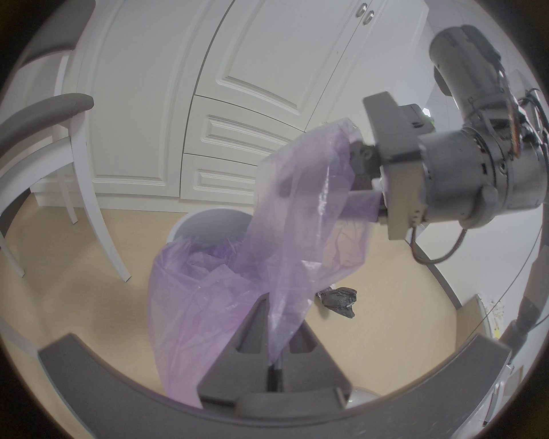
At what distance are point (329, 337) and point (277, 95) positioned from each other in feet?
2.667

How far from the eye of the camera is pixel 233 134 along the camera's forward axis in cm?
43.5

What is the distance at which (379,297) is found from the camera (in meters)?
0.622

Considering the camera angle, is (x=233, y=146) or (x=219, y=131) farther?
(x=233, y=146)

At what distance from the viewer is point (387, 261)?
95.6cm

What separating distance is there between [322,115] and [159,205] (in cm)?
73.3

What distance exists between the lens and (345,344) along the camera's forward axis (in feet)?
1.272

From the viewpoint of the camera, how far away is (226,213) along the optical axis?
13.23 inches

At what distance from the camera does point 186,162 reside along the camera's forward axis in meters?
0.434

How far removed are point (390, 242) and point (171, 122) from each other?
1.848 meters

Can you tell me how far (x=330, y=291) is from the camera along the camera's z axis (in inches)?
18.45

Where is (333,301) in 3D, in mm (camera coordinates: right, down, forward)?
(198, 272, 438)

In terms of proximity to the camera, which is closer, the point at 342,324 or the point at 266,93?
the point at 266,93

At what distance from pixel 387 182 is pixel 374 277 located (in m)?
0.942

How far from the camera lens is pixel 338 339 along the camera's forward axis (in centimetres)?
39.7

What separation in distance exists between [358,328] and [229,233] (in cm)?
59.7

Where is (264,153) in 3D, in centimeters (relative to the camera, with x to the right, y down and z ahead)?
(-3.7, -25.0, 52.3)

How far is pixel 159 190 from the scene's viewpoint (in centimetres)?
45.6

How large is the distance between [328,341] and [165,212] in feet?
2.542

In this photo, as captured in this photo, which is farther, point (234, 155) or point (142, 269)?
point (234, 155)

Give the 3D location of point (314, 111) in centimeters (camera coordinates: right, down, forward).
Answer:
(15.1, -40.8, 46.7)

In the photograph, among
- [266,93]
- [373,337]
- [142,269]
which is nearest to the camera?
[142,269]

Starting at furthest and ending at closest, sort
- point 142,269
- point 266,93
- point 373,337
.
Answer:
point 373,337
point 266,93
point 142,269
